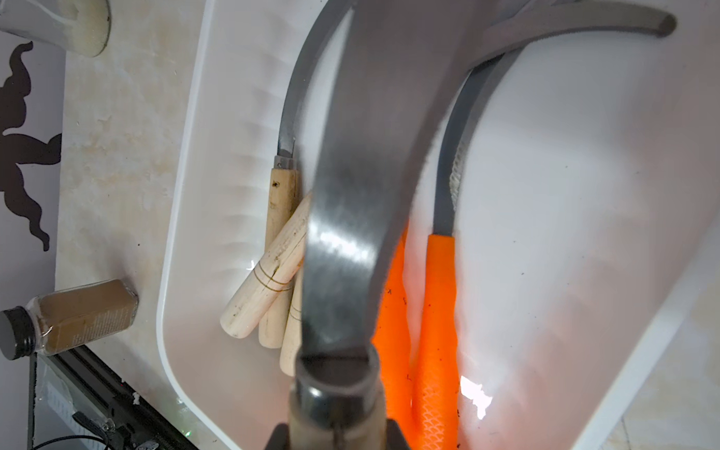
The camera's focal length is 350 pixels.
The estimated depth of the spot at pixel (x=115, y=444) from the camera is 384 millimeters.
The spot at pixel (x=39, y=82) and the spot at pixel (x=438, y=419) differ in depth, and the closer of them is the spot at pixel (x=438, y=419).
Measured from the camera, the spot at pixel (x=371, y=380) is 69 millimeters away.
